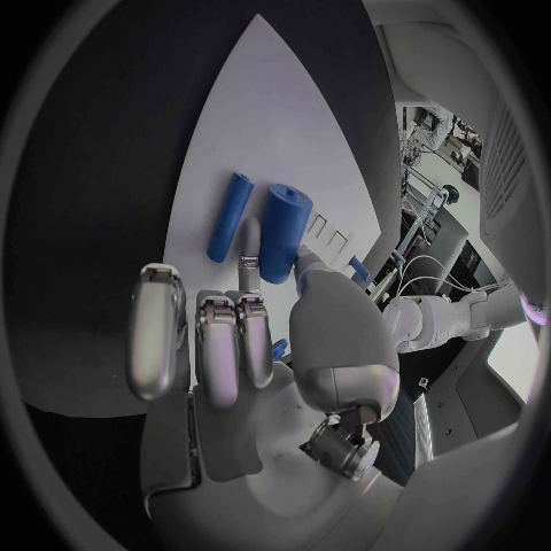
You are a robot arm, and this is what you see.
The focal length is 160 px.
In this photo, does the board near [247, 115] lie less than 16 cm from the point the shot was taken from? Yes
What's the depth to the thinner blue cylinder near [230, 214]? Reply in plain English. About 9.1 cm from the camera.
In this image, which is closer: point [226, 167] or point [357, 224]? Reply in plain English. The nearer one is point [226, 167].
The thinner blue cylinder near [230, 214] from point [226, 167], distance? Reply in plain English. About 2.5 cm apart.
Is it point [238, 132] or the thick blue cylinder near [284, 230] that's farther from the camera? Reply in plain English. The thick blue cylinder near [284, 230] is more distant.
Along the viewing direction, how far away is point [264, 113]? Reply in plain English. Somewhere near 7.6 cm.
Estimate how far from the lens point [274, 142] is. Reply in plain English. Its depth is about 9.1 cm.
